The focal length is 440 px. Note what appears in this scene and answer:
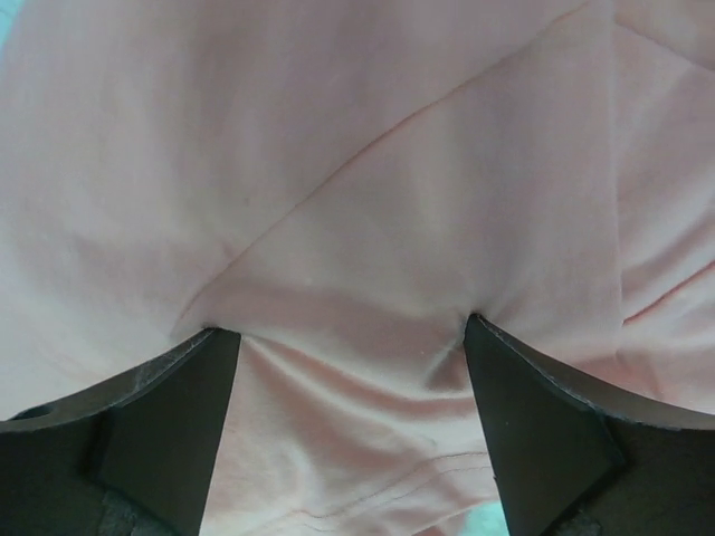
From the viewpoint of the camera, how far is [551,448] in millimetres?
84

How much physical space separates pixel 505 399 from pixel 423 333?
0.126 ft

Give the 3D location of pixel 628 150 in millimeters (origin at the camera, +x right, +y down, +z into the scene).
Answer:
(74, -32, 117)

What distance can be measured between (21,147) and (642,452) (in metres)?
0.155

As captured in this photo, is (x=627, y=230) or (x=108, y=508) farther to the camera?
(x=627, y=230)

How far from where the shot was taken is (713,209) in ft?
0.399

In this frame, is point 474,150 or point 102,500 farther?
point 474,150

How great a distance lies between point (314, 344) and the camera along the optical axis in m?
0.144

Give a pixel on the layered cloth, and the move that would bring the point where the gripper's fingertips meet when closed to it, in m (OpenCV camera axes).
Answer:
[335, 145], offset (-0.003, -0.054, -0.032)

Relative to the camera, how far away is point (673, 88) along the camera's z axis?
0.360ft

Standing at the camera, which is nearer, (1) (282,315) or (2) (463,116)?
(2) (463,116)

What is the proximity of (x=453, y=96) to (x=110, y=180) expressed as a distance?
0.318 feet

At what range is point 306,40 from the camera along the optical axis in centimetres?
10.7

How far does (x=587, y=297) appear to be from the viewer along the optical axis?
134 mm

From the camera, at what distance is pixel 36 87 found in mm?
112

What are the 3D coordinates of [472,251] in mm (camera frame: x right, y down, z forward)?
(35, -5, 129)

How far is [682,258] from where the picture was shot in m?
0.130

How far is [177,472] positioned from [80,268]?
0.238ft
